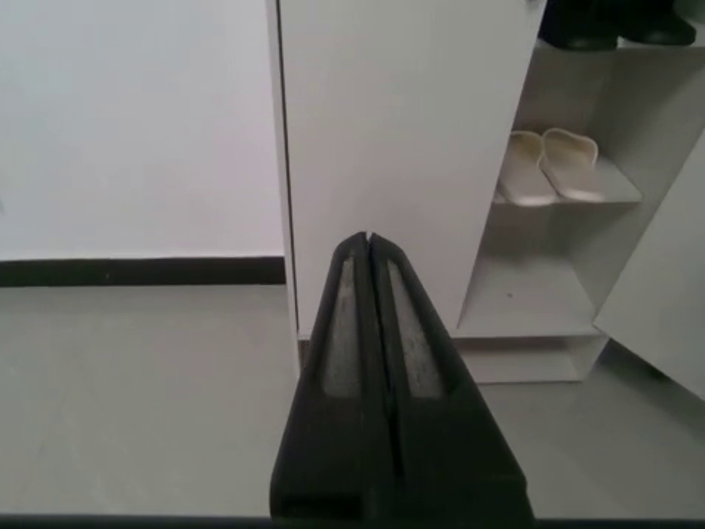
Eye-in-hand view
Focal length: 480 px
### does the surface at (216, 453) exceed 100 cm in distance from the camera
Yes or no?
no

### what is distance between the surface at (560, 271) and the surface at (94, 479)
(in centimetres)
82.5 cm

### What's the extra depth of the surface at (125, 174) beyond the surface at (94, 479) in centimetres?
11.0 cm

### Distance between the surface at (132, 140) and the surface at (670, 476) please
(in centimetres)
100.0 cm

